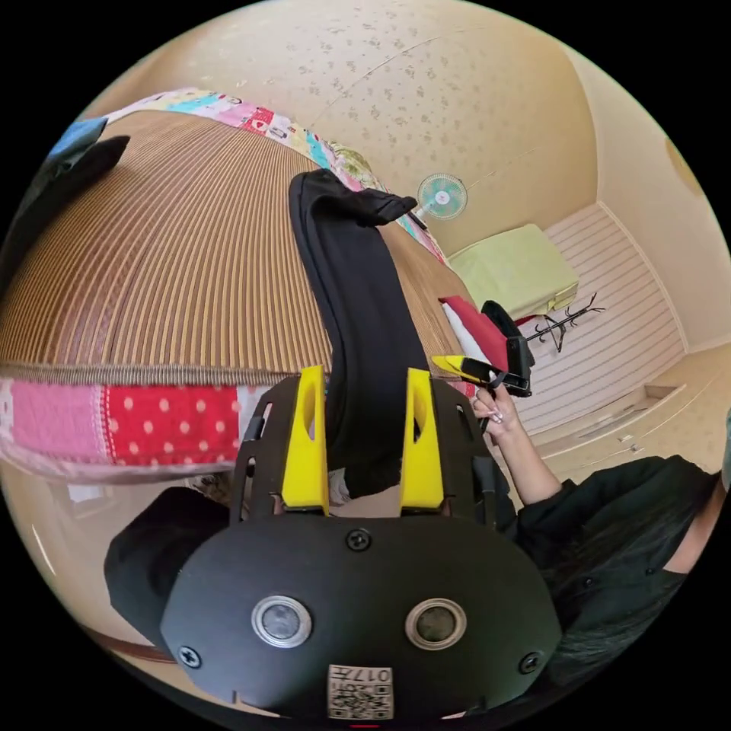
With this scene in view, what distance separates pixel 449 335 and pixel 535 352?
6.792 ft

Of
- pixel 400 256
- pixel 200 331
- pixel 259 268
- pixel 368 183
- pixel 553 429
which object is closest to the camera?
pixel 200 331

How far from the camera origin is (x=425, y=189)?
114.7 cm

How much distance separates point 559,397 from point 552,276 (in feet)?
4.160

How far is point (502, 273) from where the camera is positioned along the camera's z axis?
183.7cm

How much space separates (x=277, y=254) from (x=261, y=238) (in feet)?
0.112

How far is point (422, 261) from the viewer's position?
0.835m

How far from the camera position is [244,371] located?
16.0 centimetres

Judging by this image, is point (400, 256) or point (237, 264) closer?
point (237, 264)

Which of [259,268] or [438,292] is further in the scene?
[438,292]

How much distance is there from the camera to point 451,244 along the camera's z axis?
6.340ft

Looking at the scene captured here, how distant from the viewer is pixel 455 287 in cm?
110.5

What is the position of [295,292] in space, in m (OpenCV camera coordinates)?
(-0.089, -0.098, 0.240)

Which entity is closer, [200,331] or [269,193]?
[200,331]

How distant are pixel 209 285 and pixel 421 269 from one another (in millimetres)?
756

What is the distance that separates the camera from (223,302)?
0.167 metres

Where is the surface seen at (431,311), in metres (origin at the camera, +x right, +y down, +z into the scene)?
(0.183, -0.182, 0.604)

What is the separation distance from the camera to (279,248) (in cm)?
24.8

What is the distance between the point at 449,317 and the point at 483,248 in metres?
1.929

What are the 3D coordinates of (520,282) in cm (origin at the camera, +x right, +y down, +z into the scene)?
(153.0, -91.4, 174.2)

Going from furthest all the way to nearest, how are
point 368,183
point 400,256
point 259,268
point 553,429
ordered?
1. point 553,429
2. point 368,183
3. point 400,256
4. point 259,268

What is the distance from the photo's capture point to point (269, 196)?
0.279 metres

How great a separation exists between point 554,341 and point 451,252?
1.482m
